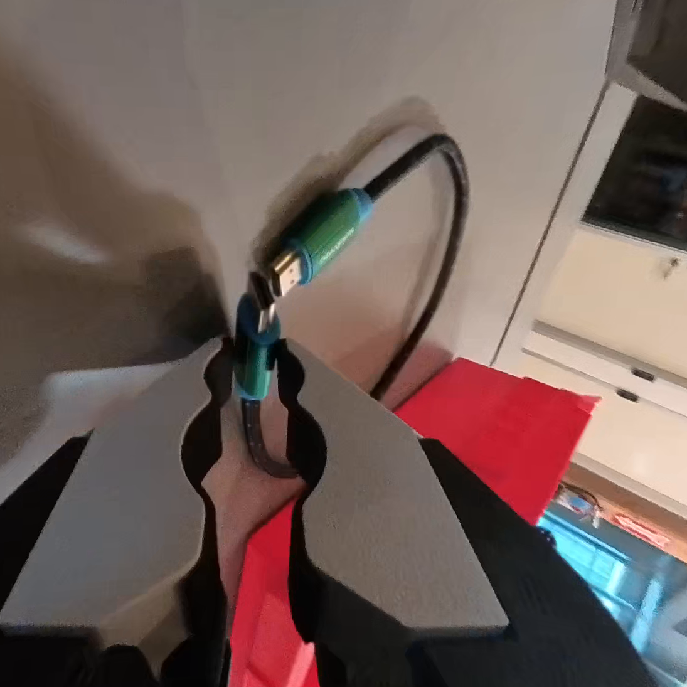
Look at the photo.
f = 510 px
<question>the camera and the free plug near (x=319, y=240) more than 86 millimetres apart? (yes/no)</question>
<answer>yes</answer>
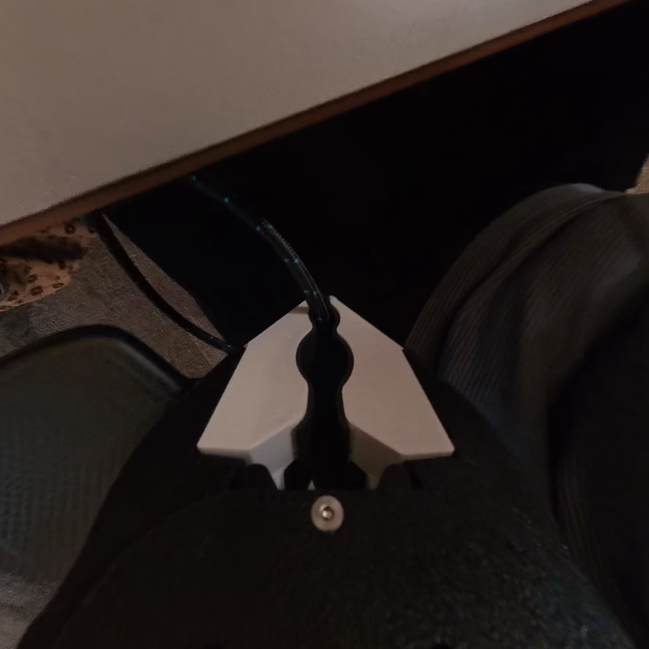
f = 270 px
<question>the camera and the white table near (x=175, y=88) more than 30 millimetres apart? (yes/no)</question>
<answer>yes</answer>
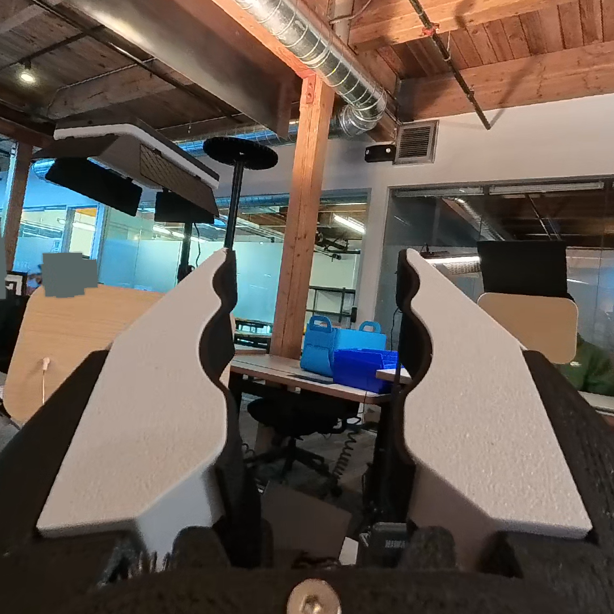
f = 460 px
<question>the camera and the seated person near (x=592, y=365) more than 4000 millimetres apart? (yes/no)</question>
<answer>no</answer>
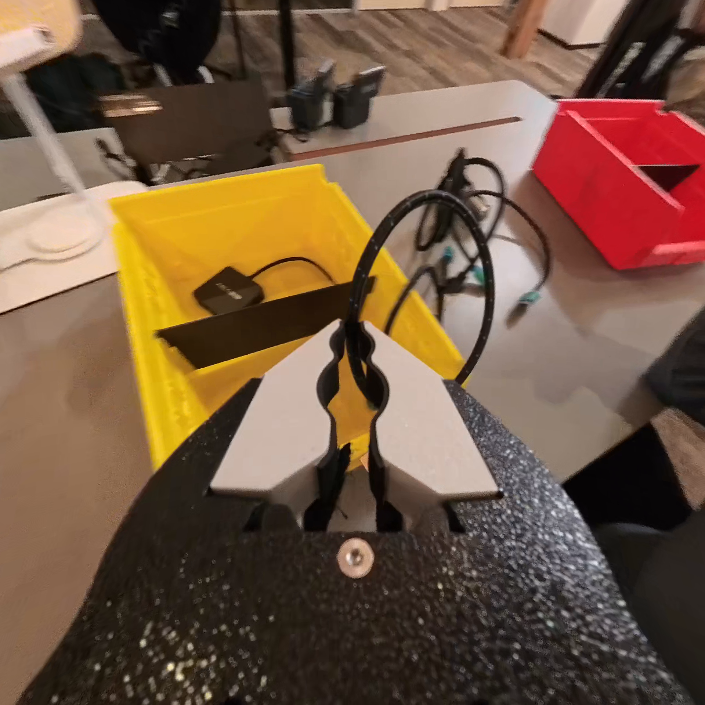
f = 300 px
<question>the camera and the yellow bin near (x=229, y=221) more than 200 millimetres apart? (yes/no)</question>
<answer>yes</answer>
